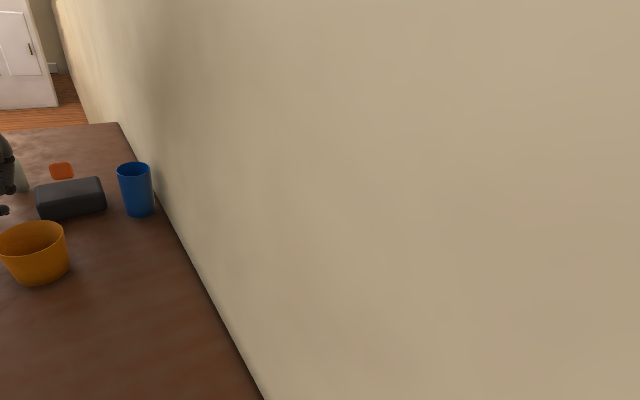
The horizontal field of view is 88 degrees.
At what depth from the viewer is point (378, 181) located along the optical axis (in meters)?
0.205

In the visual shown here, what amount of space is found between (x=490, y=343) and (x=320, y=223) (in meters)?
0.143

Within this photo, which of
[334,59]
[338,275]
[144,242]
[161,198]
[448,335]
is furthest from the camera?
[161,198]

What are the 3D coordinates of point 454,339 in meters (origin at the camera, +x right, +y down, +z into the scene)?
(0.075, 0.078, 0.186)

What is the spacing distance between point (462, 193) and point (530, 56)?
0.063 meters

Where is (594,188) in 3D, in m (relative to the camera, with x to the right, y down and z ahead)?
(0.097, -0.004, 0.118)

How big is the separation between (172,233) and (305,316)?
56.4cm

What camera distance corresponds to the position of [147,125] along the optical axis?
0.770 m

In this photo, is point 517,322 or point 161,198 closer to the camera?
point 517,322

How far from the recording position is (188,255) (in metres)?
0.741

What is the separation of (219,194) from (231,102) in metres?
0.150

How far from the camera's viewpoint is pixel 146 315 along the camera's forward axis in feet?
1.988

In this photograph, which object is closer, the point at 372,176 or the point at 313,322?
the point at 372,176

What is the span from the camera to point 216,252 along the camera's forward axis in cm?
54.6

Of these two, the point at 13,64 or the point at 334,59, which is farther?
the point at 13,64

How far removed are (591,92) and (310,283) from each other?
247mm

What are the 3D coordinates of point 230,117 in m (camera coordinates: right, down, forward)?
(-0.098, -0.091, 0.367)

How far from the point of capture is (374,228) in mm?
218

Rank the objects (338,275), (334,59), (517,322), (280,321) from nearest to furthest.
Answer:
(517,322)
(334,59)
(338,275)
(280,321)

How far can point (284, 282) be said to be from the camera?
1.163 ft

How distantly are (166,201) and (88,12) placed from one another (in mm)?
859

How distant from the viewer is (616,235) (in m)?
0.116

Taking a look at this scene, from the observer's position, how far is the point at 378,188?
0.677ft
